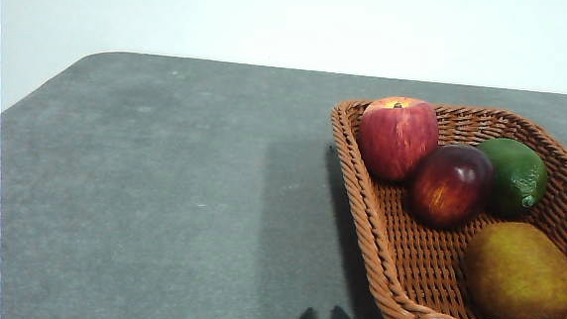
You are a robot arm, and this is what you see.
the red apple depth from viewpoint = 36.4 cm
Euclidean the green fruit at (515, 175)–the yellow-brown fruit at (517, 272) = 12.2 cm
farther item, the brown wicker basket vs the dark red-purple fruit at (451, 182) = the dark red-purple fruit
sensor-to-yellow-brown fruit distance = 25.1 cm
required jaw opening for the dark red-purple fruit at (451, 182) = 6.7 cm
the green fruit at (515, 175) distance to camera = 34.8 cm
